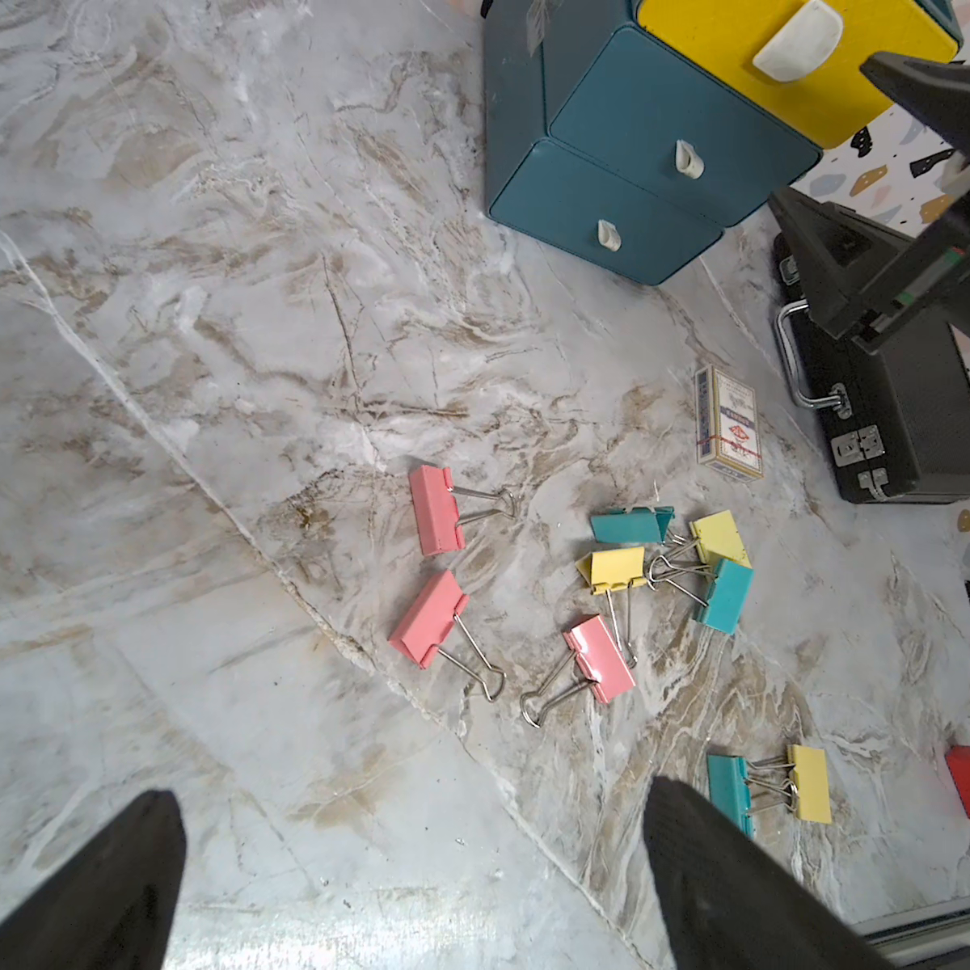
<question>how far till the fingertips are even with the pink clips at pixel (435, 520)</question>
<answer>23.0 cm</answer>
<question>Do I correct left or right to get aligned with the pink clips at pixel (435, 520)?</question>
<answer>Right</answer>
